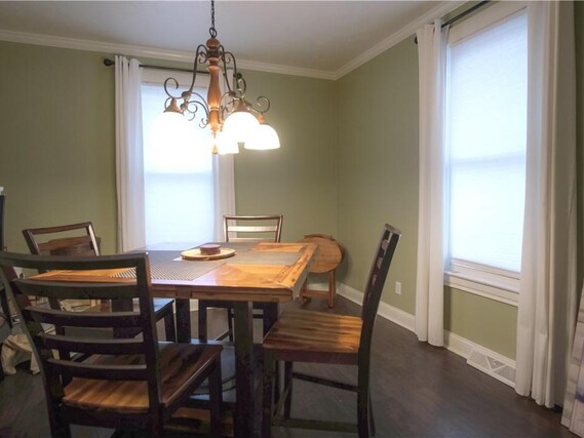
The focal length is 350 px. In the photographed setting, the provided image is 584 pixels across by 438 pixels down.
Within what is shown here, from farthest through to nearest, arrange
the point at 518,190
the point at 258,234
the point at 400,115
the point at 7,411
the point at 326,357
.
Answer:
the point at 258,234 > the point at 400,115 > the point at 518,190 > the point at 7,411 > the point at 326,357

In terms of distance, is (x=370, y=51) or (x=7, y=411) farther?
(x=370, y=51)

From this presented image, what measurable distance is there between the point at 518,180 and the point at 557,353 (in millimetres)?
972

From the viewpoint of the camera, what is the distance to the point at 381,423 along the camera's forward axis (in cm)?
172

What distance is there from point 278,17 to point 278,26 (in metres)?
0.13

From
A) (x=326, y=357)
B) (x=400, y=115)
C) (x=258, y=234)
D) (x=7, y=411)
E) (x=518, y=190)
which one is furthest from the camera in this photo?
(x=258, y=234)

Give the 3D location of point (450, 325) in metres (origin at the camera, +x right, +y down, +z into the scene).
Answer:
(1.15, 0.78, 2.55)

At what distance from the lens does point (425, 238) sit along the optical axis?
102 inches

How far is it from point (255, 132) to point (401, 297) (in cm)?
218

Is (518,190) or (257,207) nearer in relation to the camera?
(518,190)

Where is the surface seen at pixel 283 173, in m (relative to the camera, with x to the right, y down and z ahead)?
(-0.09, -0.49, 3.80)

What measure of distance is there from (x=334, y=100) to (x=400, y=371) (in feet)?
9.52

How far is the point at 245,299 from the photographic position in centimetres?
117

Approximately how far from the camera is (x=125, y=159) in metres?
3.10

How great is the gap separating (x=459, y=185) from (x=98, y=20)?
2.98 meters

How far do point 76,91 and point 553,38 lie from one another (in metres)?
3.48

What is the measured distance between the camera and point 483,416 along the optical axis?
1.76m

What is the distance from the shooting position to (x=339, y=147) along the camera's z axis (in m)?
3.94

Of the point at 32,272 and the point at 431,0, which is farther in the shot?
the point at 32,272

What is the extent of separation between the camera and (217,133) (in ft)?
5.37

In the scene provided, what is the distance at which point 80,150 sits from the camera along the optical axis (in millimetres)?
3100

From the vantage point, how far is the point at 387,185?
10.4ft

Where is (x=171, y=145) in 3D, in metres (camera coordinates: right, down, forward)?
(-1.14, -0.70, 3.28)
